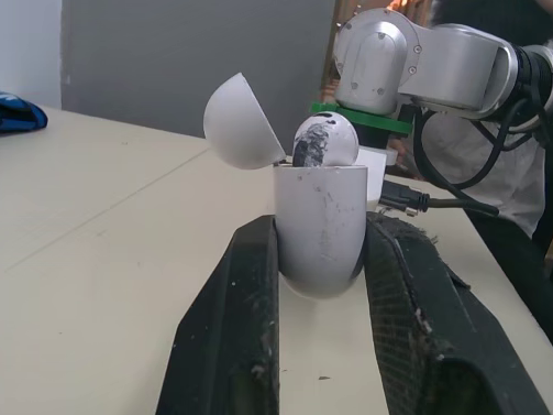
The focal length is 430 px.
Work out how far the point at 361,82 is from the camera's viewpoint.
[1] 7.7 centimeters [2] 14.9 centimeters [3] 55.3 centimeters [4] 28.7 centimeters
4
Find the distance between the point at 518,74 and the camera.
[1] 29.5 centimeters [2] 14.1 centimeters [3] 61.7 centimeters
1
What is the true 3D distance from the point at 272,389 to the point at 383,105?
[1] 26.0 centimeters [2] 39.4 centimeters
1
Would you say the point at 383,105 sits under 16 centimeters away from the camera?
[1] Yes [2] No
2
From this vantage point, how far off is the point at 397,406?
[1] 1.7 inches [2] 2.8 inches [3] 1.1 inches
2
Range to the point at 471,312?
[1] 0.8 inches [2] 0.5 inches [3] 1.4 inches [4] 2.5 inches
4
